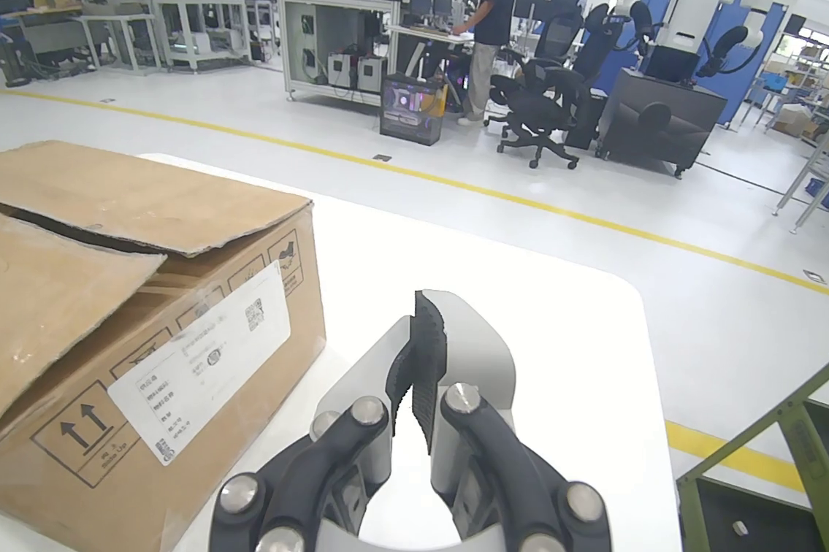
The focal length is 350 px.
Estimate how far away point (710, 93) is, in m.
2.710
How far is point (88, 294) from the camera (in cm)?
16.2
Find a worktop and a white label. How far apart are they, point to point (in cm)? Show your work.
Worktop: pixel (549, 326), depth ≈ 44.9 cm
White label: pixel (199, 362), depth ≈ 20.9 cm
Difference across the image ≈ 30.2 cm
Depth difference = 44.9 − 20.9 = 24.0 cm
Distance = √(difference across the image² + depth difference²) = √(30.2² + 24.0²) = 38.6 cm
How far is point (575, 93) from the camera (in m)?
2.600
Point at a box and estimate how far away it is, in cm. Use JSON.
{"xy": [134, 311], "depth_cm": 17.3}
